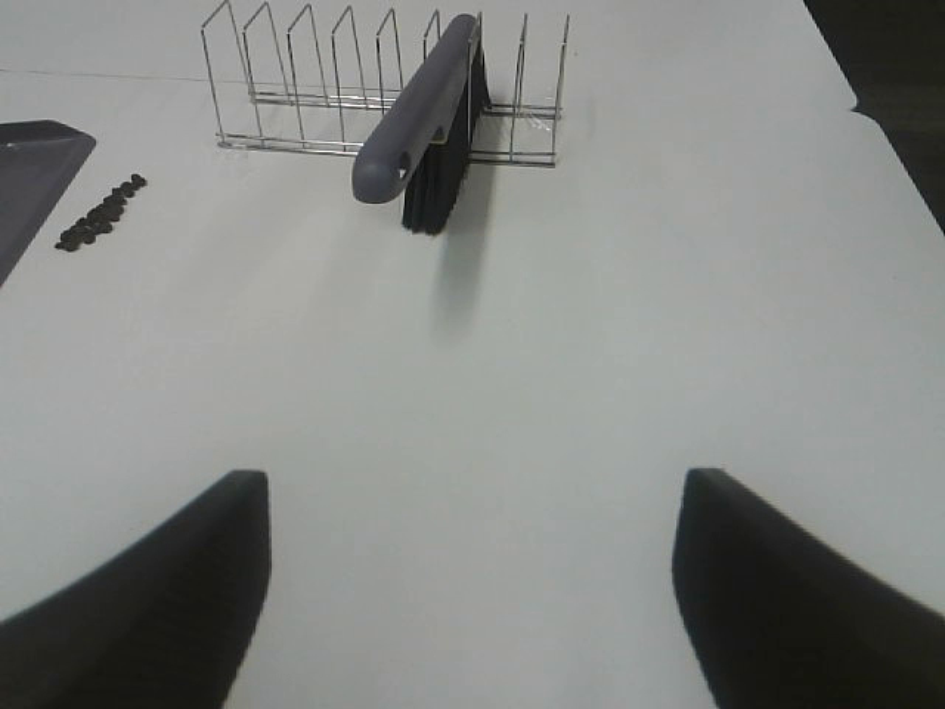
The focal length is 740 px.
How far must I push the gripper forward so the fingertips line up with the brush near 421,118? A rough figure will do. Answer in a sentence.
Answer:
The approach-axis offset between the TCP and the brush near 421,118 is 15 in.
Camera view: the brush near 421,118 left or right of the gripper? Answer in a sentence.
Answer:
For alignment with the brush near 421,118, the direction of travel is left.
